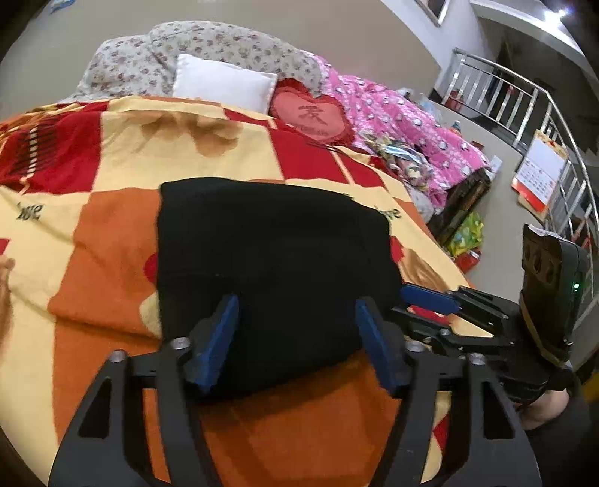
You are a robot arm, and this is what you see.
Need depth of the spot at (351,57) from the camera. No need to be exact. Roughly 45 inches.
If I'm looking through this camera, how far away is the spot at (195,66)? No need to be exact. Roughly 23 inches.
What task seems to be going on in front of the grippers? Someone seems to be using hand-held grippers to fold or lay out a piece of dark cloth.
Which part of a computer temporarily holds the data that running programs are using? The RAM
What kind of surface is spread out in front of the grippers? It is a bed-like surface covered with a patterned blanket.
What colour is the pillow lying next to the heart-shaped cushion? The pillow is white.
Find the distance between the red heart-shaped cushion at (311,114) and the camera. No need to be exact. Roughly 33 inches.
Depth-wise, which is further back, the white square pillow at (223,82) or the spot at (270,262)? The white square pillow.
